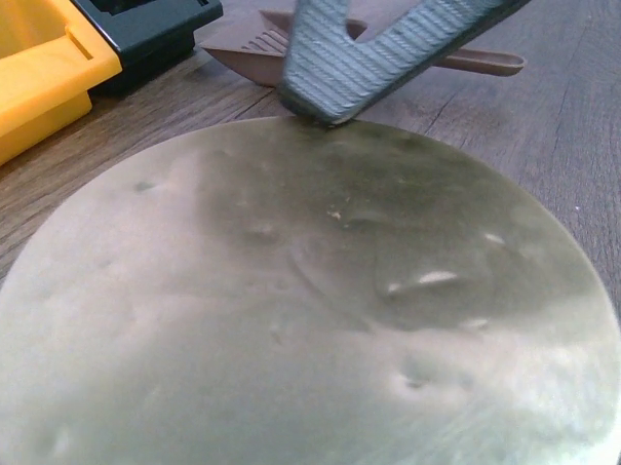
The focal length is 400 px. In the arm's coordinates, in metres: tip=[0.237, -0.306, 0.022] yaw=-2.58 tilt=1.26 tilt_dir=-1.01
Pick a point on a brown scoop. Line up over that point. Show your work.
Brown scoop: pixel (266, 36)
Going straight down, the gripper lands at: (299, 396)
Error right in the image ~ -0.022 m
Error up in the image ~ 0.287 m
Image right, in the arm's axes = (cos(yaw), sin(yaw)) = (cos(-2.58), sin(-2.58)) = (-0.846, -0.533)
Image up, in the arm's axes = (-sin(yaw), cos(yaw)) = (0.533, -0.846)
Move = error right * image right + error up * image up = -0.022 * (-0.846, -0.533) + 0.287 * (0.533, -0.846) = (0.172, -0.231) m
New position = tip + move = (0.237, -0.306) + (0.172, -0.231) = (0.409, -0.537) m
Length of the move = sqrt(0.172**2 + (-0.231)**2) = 0.288 m
Lined up before the move (within 0.02 m)? 0.288 >= 0.02, so no
